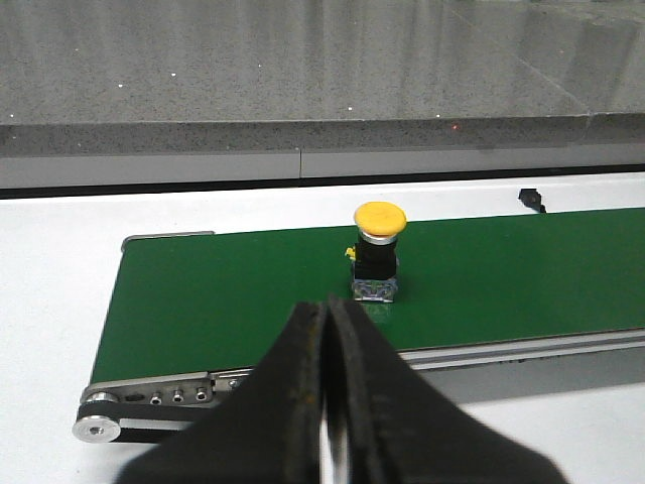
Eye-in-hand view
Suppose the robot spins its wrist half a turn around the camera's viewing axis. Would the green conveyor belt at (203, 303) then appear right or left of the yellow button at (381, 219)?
Right.
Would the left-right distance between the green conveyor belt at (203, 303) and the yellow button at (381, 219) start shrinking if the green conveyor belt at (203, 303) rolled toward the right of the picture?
Yes.
